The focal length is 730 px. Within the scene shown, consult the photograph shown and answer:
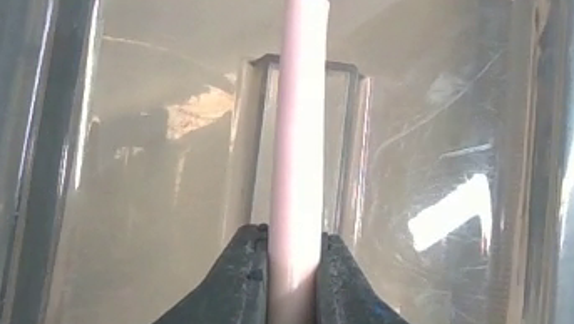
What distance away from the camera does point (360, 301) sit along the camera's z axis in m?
0.10

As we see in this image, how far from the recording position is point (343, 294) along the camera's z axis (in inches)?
4.12

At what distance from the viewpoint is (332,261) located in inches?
4.72

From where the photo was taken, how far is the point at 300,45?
5.11 inches

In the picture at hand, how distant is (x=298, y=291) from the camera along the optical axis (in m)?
0.12

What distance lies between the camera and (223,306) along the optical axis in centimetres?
9.9
